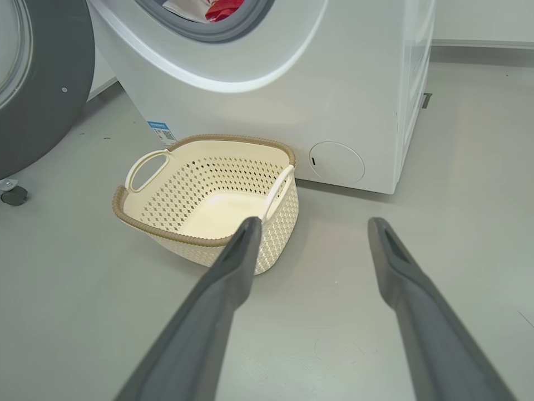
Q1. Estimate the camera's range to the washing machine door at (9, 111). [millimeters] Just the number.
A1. 383

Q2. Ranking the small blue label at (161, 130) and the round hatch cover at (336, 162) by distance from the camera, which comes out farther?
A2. small blue label

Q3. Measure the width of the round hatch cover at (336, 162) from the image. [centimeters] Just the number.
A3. 11

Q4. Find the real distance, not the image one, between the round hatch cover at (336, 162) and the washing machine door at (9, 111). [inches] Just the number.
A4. 20

